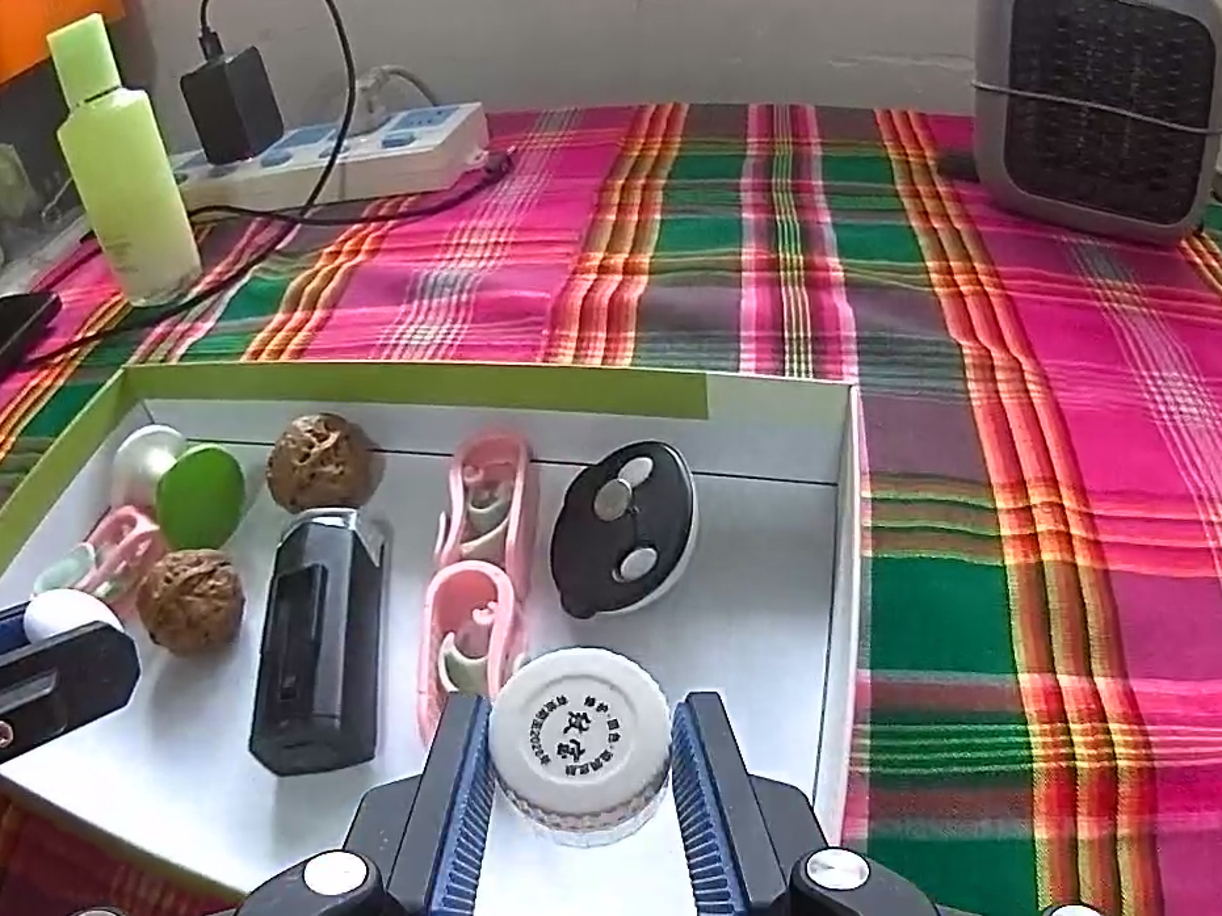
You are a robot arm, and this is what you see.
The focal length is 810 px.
Query: After rotating the image a quarter turn to the right, would the dark phone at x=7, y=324 sit below or above the white round cap at x=583, y=715?
Result: above
Query: If the arm drove the camera straight at either of the dark phone or the white round cap at x=583, y=715 at the same speed, which would leave less time to stop before impact?
Result: the white round cap
Query: If every pixel's x were replaced by width minus x, which side would the bottle at x=109, y=141 land on, left or right?
Result: right
Query: If both were the same real size, which would look smaller in the photo: the dark phone or the white round cap at x=583, y=715?
Result: the dark phone
Query: Suppose the image were accidentally flipped horizontally. Would the white round cap at x=583, y=715 then show up to the left or right of the dark phone?
Result: left
Query: To centre the bottle at x=109, y=141 by extending the frame, which side should I extend, left or right?
Result: left
